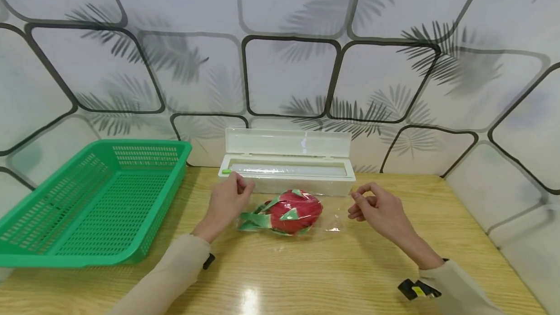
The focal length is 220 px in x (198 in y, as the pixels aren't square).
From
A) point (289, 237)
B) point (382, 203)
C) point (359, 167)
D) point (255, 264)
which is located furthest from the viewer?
point (359, 167)

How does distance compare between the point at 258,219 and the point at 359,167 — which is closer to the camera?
the point at 258,219

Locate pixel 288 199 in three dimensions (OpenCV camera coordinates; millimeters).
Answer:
(18, 97, 455)

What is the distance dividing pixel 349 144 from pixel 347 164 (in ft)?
0.19

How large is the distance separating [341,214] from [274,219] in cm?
18.3

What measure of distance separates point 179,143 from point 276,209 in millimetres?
336

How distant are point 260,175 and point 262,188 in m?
0.04

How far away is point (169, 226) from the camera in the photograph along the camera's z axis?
502 mm

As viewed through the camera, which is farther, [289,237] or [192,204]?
[192,204]

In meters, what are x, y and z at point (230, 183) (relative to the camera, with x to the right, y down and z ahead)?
(-0.103, 0.059, 0.454)

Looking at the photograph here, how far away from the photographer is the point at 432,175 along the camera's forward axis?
65.6cm

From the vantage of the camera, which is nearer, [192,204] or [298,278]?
[298,278]

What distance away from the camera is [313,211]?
451 mm

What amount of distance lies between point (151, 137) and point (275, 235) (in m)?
0.43

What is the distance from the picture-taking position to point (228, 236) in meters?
0.48

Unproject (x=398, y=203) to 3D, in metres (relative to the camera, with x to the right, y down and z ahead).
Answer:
(0.208, 0.089, 0.382)

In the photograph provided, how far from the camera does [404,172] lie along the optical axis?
2.156 feet

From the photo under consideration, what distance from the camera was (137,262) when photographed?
1.402 ft

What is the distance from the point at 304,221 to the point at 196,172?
36.7cm

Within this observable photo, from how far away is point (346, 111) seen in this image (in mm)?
534

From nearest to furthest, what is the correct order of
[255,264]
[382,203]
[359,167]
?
[382,203] < [255,264] < [359,167]

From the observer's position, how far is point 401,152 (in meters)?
0.61

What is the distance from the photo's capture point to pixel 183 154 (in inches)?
21.43
